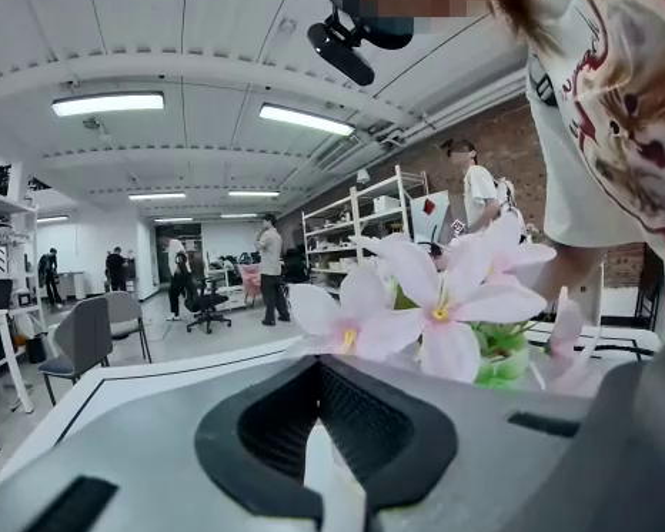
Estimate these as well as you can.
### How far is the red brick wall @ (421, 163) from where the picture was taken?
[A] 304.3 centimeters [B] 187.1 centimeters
[A]

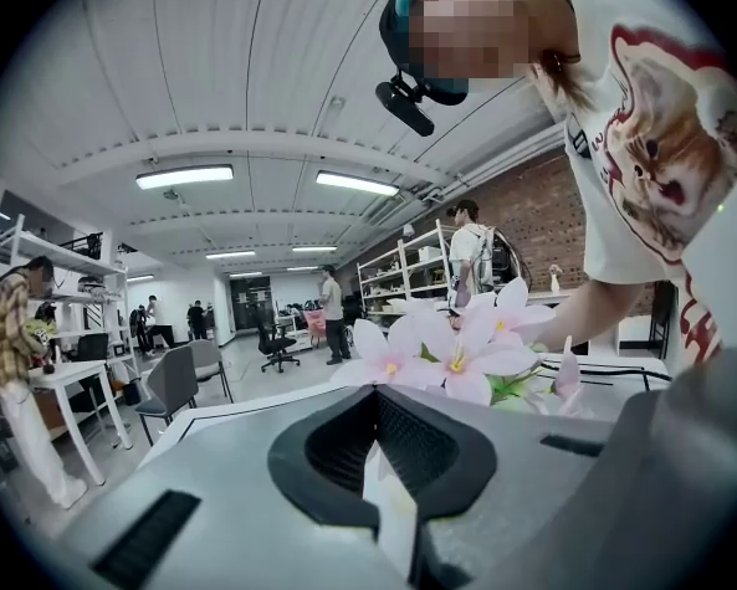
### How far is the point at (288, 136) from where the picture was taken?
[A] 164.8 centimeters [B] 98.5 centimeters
[A]

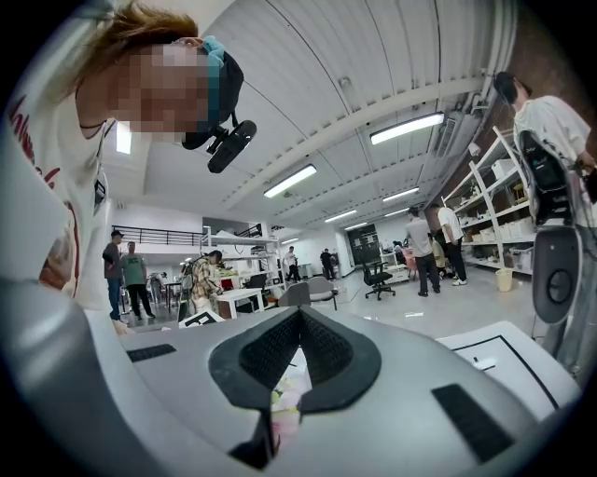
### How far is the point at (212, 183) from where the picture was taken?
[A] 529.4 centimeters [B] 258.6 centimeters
[B]

